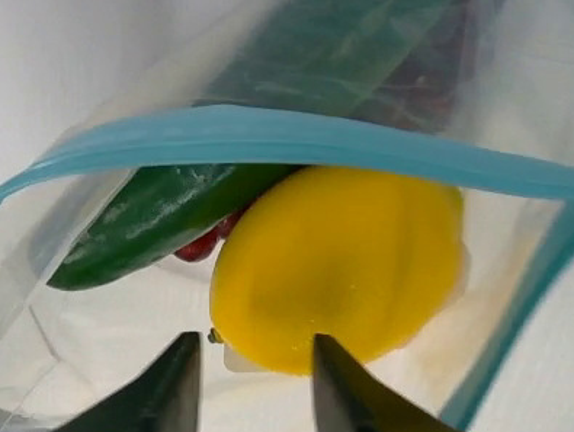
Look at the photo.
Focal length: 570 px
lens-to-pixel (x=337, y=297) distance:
0.174 m
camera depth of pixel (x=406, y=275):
0.174 m
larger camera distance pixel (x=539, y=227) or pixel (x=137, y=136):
pixel (x=539, y=227)
